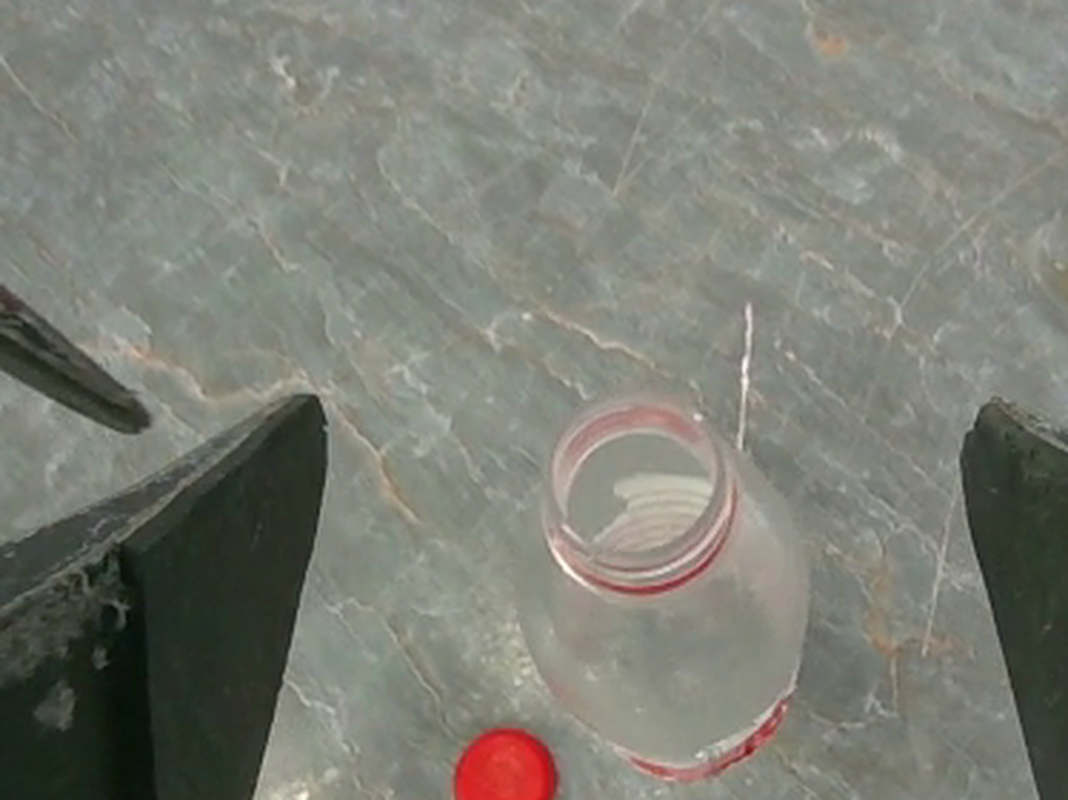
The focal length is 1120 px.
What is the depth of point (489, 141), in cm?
48.1
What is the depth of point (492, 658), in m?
0.38
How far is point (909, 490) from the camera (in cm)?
40.0
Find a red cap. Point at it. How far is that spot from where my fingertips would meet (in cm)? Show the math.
Where the fingertips would meet: pixel (641, 424), depth ≈ 14.9 cm
Red cap: pixel (506, 767), depth ≈ 35.2 cm
Ahead = object depth - fingertip depth = 35.2 - 14.9 = 20.3 cm
Right of the fingertips ≈ -4.5 cm
Down from the fingertips ≈ 13.2 cm
Distance = √(ahead² + right² + down²) = √(20.3² + (-4.5)² + 13.2²) = 24.6 cm
